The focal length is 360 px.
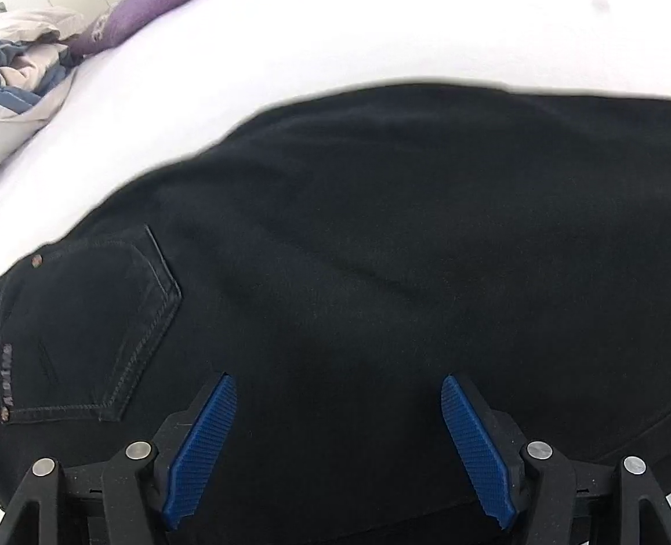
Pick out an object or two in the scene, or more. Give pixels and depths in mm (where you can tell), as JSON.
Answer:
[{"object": "white bed", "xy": [406, 28], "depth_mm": 292}, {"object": "purple cushion", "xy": [145, 4]}]

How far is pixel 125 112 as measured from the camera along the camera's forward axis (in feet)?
1.088

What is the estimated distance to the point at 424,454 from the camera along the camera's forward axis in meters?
0.114

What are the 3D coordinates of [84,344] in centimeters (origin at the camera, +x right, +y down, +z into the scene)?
(-15.3, 4.3, 17.6)

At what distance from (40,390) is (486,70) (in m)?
0.401

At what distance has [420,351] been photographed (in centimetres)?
12.9

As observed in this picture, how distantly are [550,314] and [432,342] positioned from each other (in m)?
0.048

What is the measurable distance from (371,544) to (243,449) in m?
0.064

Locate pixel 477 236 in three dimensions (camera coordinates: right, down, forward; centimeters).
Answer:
(5.8, -1.5, 13.8)

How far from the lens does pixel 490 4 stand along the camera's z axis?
1.017ft

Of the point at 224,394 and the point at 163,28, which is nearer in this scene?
the point at 224,394

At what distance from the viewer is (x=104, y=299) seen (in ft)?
0.615

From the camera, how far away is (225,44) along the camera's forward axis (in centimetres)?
36.2

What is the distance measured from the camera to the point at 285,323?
0.480 feet

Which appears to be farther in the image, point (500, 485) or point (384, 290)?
point (384, 290)

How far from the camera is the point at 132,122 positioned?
0.310 metres

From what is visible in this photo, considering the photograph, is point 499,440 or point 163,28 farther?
point 163,28

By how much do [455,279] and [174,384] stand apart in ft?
0.443
